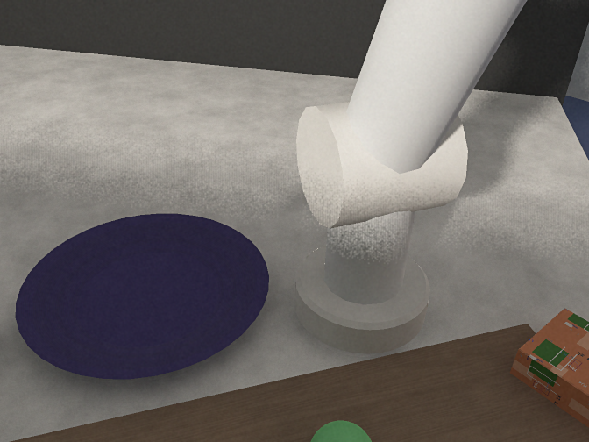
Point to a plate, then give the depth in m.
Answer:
(142, 295), 0.503 m

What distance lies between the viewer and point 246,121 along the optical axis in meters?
0.811

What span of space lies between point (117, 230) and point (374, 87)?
0.331 metres

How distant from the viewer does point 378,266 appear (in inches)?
17.07

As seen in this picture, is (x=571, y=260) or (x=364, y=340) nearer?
(x=364, y=340)

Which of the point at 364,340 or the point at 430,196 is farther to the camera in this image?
the point at 364,340

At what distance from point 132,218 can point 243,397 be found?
237 millimetres

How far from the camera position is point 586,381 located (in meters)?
0.405

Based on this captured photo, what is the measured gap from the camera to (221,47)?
0.974m

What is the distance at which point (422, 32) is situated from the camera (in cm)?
28.5

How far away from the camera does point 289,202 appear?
2.101ft

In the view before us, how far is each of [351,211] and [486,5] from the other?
6.28 inches

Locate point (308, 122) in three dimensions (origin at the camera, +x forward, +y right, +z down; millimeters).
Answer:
(403, 10, -70)

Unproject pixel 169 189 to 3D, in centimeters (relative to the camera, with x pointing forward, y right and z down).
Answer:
(65.6, -14.4, -3.6)

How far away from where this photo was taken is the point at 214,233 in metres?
0.561

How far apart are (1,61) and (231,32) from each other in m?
0.402

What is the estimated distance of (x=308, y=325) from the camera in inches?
18.47
